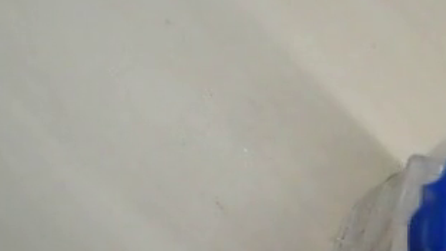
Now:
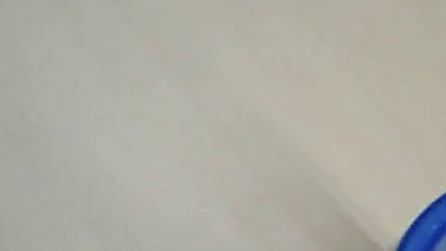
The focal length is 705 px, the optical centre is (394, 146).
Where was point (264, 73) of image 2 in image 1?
out of view
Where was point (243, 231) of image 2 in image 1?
[241, 143]
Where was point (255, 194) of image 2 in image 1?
[255, 101]
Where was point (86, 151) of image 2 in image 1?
[57, 51]
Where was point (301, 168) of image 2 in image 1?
[306, 72]
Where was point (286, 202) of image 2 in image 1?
[289, 111]
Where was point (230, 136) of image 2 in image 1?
[223, 35]
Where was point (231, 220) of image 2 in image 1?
[228, 130]
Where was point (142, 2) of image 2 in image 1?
out of view
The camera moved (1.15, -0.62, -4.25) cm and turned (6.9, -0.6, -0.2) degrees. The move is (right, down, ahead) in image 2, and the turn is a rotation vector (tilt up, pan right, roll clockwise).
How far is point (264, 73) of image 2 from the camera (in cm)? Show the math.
Same point in image 1: out of view, so can't triangulate
Depth by eye: about 37.5 cm
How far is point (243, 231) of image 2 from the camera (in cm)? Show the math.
Same point in image 1: (241, 143)
Lens distortion: small
Corrected for the turn = (241, 143) rotated by (-6.9, 0.6, 0.2) degrees = (248, 228)
Parallax in x = 248 - 243 = 5 px, too small to triangulate
Depth by eye: about 34.9 cm
